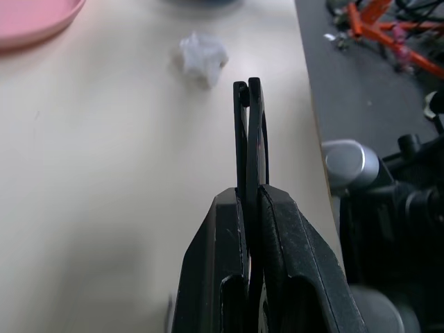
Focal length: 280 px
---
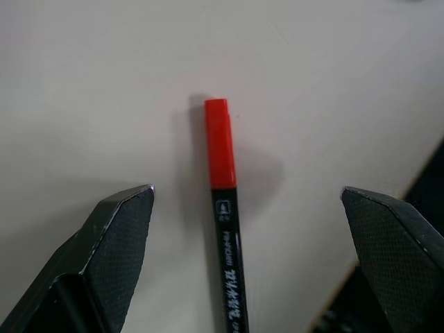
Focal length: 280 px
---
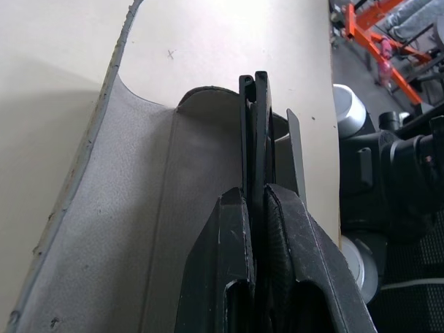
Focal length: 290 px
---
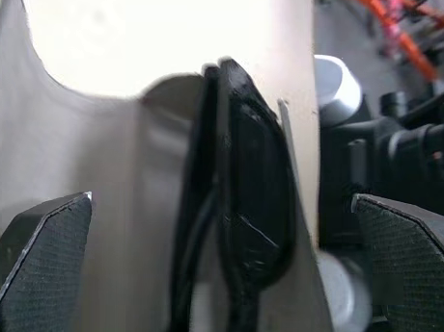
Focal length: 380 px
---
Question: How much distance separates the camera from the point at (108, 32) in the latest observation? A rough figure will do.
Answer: About 15 cm.

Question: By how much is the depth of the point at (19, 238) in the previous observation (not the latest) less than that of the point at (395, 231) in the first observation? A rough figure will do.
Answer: 25 cm.

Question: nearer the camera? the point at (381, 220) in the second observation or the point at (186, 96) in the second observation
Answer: The point at (381, 220) in the second observation.

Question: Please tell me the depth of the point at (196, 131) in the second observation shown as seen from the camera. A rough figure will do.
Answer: About 11 cm.

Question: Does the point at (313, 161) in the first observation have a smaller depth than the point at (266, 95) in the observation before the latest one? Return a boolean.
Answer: False

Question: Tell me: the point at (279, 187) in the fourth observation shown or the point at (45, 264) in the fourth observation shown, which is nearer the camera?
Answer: The point at (45, 264) in the fourth observation shown.

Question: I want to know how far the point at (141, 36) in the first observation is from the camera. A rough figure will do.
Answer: About 28 cm.

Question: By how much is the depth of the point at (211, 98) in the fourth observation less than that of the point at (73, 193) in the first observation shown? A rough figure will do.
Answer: 8 cm.

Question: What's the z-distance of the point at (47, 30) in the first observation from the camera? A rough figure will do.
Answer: About 23 cm.

